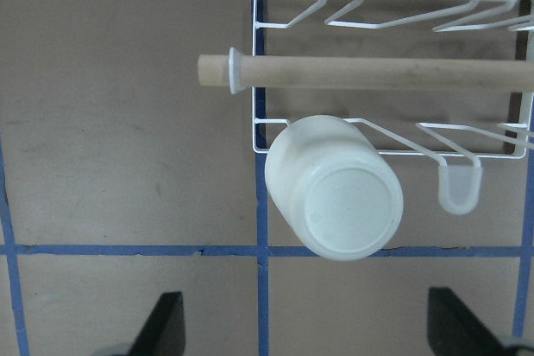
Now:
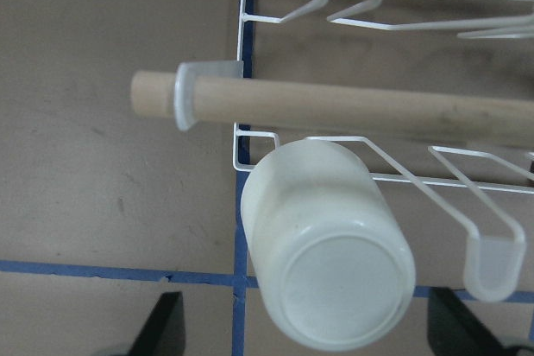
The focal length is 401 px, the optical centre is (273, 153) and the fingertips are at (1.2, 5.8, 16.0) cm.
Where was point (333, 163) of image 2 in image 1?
[337, 126]
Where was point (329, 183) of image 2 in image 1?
[335, 138]
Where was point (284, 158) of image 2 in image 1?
[298, 128]
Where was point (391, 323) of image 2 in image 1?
[387, 235]
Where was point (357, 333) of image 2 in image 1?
[362, 243]
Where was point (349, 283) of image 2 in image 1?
[354, 205]
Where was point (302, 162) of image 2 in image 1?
[313, 127]
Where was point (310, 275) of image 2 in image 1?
[325, 199]
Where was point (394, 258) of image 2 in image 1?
[386, 184]
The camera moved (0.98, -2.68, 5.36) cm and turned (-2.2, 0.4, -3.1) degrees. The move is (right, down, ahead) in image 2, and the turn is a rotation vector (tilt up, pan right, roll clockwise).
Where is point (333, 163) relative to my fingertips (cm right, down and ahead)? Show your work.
In image 1: (337, 126)
Lens distortion: small
Without the rotation = (337, 126) rotated by (2.2, -0.4, 3.1) degrees = (336, 114)
Disparity in y = 114 - 163 = -49 px
Pixels from centre = 114 - 153 = -39 px
Depth = (focal length * move down - pixels from centre * move ahead) / disparity = (401 * (-2.68) - (-39) * 5.36) / (-49) = (-1074.68 - (-209.04)) / (-49) = -865.64 / (-49) = 17.7 cm
Right of the camera = (x - centre x) * depth / focal length = (333 - 273) * 17.7 / 401 = 2.6 cm
Down from the camera = (y - centre y) * depth / focal length = (163 - 153) * 17.7 / 401 = 0.4 cm
Offset = (right, down, depth) - fingertips = (2.6, 0.4, 17.7) - (1.2, 5.8, 16.0) = (1.4, -5.4, 1.7) cm
Between the fingers? no
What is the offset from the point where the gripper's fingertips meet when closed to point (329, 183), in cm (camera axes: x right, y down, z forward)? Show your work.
In image 1: (335, 138)
Lens distortion: small
Without the rotation = (335, 138) rotated by (2.2, -0.4, 3.1) degrees = (333, 126)
Disparity in y = 126 - 183 = -57 px
Pixels from centre = 126 - 153 = -27 px
Depth = (focal length * move down - pixels from centre * move ahead) / disparity = (401 * (-2.68) - (-27) * 5.36) / (-57) = (-1074.68 - (-144.72)) / (-57) = -929.96 / (-57) = 16.3 cm
Right of the camera = (x - centre x) * depth / focal length = (329 - 273) * 16.3 / 401 = 2.3 cm
Down from the camera = (y - centre y) * depth / focal length = (183 - 153) * 16.3 / 401 = 1.2 cm
Offset = (right, down, depth) - fingertips = (2.3, 1.2, 16.3) - (1.2, 5.8, 16.0) = (1.1, -4.6, 0.3) cm
Between the fingers? no
